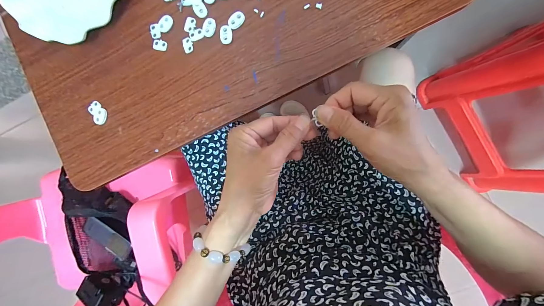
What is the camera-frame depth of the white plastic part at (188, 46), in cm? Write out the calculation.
Edge pixels: (185, 37), (190, 53)
Physical size across the line of sight ≈ 2.1 cm
Size in the image = √((190 − 185)² + (53 − 37)²) = 17 px
Focal length ≈ 230 px
Depth = focal length × physical size / size in the image = 230 × 2.1 / 17 = 28.4 cm
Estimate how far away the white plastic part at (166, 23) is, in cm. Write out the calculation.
Edge pixels: (165, 15), (165, 32)
Physical size across the line of sight ≈ 2.4 cm
Size in the image = 32 − 15 = 17 px
Depth = focal length × physical size / size in the image = 230 × 2.4 / 17 = 32.5 cm
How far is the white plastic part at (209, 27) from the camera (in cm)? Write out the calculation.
Edge pixels: (209, 17), (209, 37)
Physical size across the line of sight ≈ 2.5 cm
Size in the image = 37 − 17 = 20 px
Depth = focal length × physical size / size in the image = 230 × 2.5 / 20 = 28.8 cm
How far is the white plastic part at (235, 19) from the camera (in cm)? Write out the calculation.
Edge pixels: (243, 13), (229, 27)
Physical size across the line of sight ≈ 2.4 cm
Size in the image = √((243 − 229)² + (27 − 13)²) = 20 px
Depth = focal length × physical size / size in the image = 230 × 2.4 / 20 = 27.6 cm
